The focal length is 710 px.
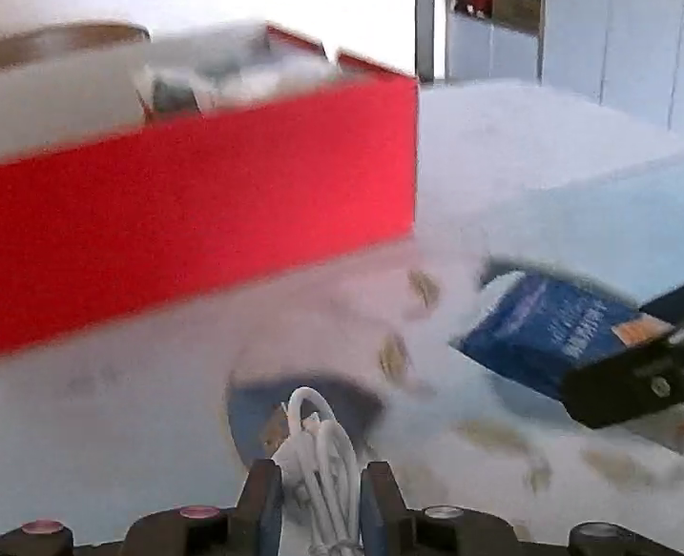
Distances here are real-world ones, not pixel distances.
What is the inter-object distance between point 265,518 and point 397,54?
1.481m

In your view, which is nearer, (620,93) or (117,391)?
(117,391)

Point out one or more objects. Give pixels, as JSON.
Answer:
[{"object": "white cable", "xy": [324, 531]}]

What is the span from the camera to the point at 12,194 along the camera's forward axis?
0.313 m

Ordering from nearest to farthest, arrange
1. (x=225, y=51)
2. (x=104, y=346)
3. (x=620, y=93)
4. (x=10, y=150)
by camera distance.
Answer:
(x=104, y=346), (x=10, y=150), (x=225, y=51), (x=620, y=93)

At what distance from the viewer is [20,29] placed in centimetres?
107.8

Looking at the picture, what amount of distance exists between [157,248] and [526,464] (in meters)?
0.216

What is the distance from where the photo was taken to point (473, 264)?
428mm

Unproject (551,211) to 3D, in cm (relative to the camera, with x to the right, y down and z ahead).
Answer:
(15.0, -4.8, 49.5)

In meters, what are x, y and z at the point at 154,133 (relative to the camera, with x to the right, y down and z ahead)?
(-0.091, -0.071, 0.338)

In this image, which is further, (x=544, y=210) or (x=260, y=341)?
(x=544, y=210)

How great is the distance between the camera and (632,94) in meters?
2.380

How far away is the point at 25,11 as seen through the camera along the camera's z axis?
106.9 centimetres

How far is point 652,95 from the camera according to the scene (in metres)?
2.304

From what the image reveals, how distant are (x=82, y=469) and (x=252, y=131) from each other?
7.46 inches

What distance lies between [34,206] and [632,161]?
48.4 cm

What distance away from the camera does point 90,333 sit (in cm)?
36.9

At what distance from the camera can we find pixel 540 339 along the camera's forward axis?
19.9 cm
